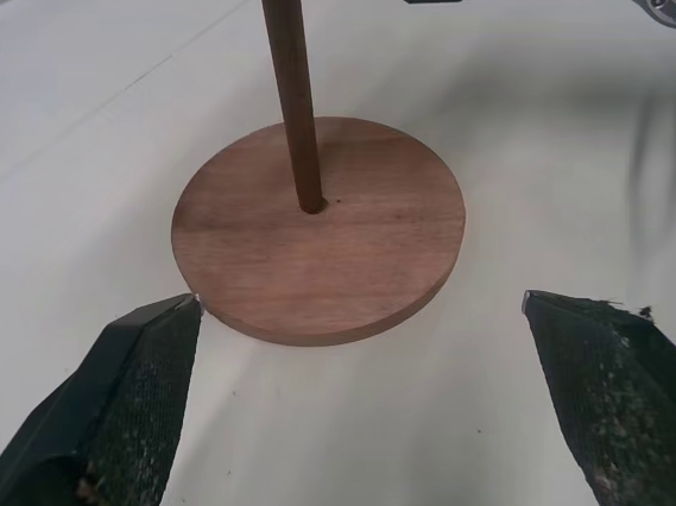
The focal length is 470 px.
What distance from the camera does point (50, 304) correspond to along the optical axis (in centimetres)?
21.1

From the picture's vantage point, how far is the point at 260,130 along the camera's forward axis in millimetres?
264

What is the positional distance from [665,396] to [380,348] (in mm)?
132

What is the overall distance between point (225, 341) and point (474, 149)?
16.7 centimetres

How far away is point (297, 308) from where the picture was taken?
190 millimetres

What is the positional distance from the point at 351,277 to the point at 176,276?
83mm

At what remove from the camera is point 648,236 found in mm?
219

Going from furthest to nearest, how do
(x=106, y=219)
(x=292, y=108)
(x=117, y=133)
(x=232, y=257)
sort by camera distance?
(x=117, y=133)
(x=106, y=219)
(x=232, y=257)
(x=292, y=108)

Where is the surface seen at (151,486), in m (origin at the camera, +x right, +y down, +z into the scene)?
(-0.030, 0.037, 0.073)

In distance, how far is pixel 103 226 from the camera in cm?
23.9

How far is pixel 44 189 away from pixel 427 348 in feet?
0.740

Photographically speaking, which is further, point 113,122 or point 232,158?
point 113,122

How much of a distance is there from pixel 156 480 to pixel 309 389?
10.9 centimetres

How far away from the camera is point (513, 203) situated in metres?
0.235

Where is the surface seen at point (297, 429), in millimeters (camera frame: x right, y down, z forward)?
(-15, 65, 171)

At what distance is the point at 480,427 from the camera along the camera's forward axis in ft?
0.554

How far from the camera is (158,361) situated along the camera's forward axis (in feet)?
0.254

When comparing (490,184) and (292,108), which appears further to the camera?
(490,184)

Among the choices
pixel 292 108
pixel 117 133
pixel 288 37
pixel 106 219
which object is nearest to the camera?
pixel 288 37

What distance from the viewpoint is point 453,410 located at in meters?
0.173

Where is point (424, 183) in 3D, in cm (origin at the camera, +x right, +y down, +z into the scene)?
(4.2, -3.4, 23.2)

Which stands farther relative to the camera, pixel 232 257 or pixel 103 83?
pixel 103 83
